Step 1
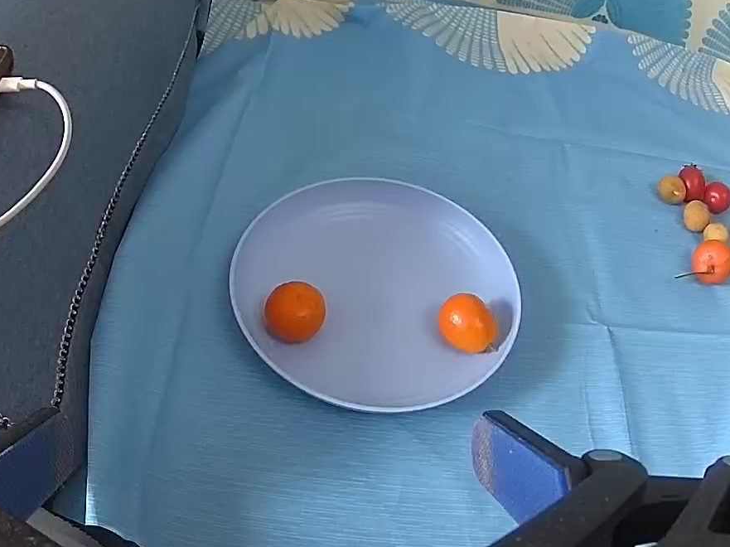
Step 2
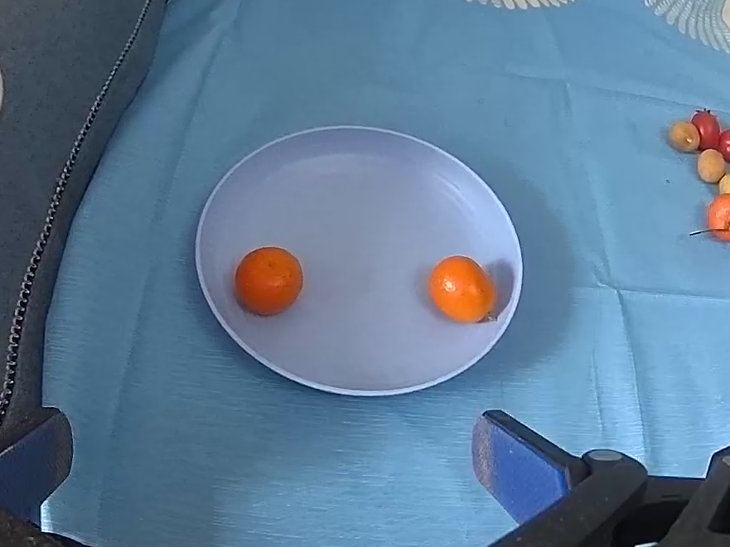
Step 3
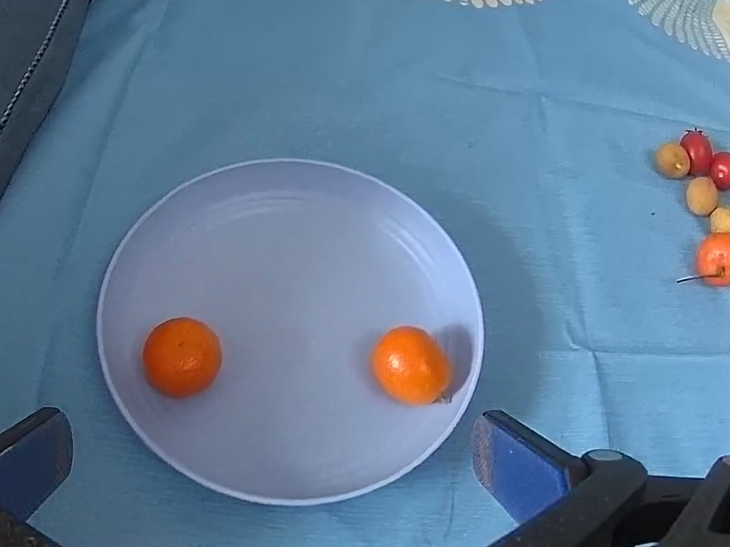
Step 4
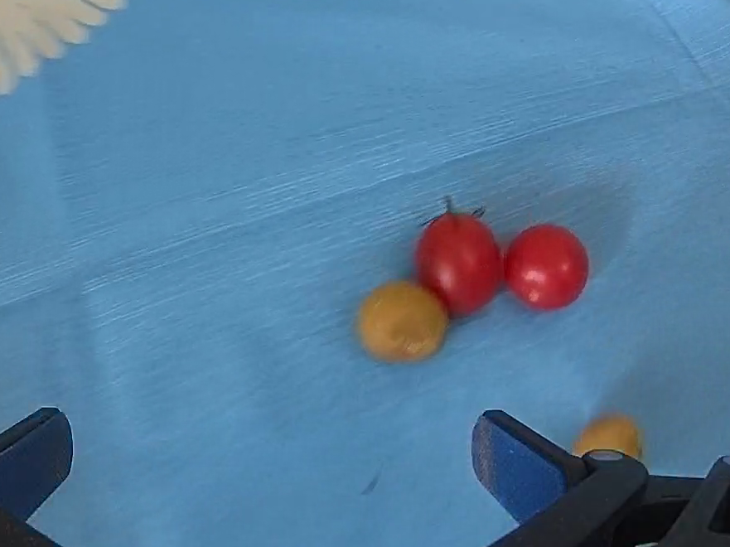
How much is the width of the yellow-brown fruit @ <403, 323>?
30 millimeters
